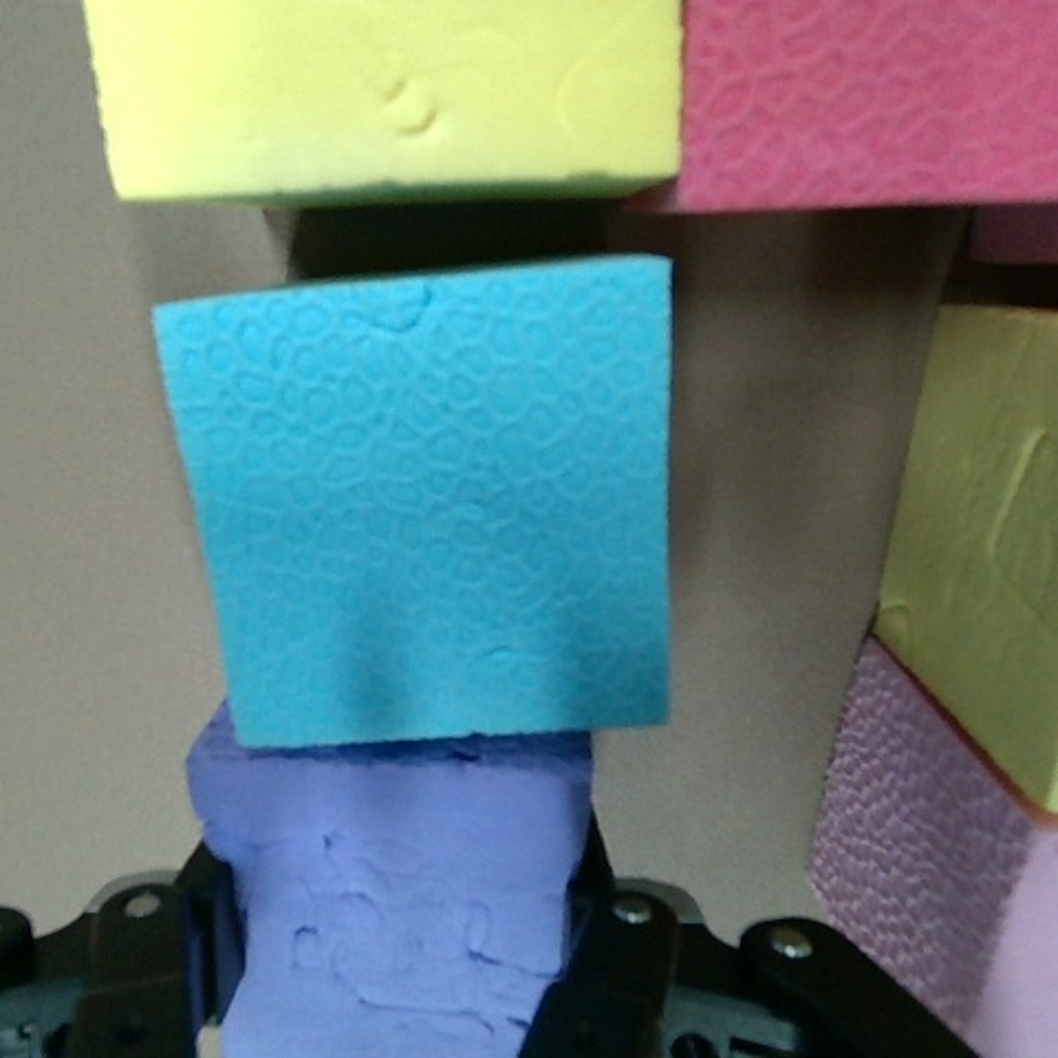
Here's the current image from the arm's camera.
Operator: distance camera the yellow block at pixel x=243, y=100
[a] 90 mm
[b] 10 mm
[c] 21 mm
[d] 44 mm
Robot: a
Operator: How far should the jaws open to grab the blue block at pixel x=424, y=457?
[a] 55 mm
[b] 108 mm
Robot: a
Operator: Can you tell how far the pink block at pixel x=1017, y=915 is from the camera?
[a] 121 mm
[b] 239 mm
Robot: a
Operator: Give me the range from the camera to the blue block at pixel x=424, y=457.
[a] 43 mm
[b] 65 mm
[c] 98 mm
[d] 28 mm
Robot: c
Operator: How far does the yellow block at pixel x=243, y=100 sit from the pink block at pixel x=1017, y=915?
[a] 37 mm
[b] 73 mm
[c] 147 mm
Robot: c
